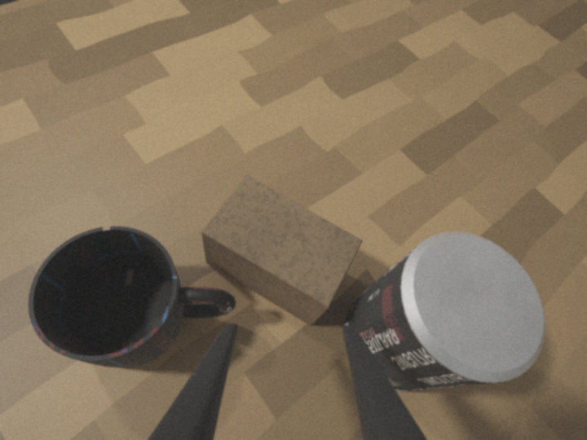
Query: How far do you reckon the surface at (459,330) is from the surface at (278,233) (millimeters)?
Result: 115 millimetres
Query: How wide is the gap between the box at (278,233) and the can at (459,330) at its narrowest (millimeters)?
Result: 19 millimetres
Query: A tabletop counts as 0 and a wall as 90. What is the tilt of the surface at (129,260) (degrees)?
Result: 87 deg
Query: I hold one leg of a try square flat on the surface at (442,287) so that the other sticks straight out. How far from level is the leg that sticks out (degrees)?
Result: 90 deg
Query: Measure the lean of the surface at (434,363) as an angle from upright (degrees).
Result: 1 deg
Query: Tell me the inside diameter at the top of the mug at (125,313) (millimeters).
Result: 68 millimetres
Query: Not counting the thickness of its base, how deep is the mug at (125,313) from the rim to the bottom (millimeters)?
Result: 62 millimetres
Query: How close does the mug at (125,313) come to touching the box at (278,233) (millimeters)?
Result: 19 millimetres
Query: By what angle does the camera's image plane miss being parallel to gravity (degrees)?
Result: 62 deg
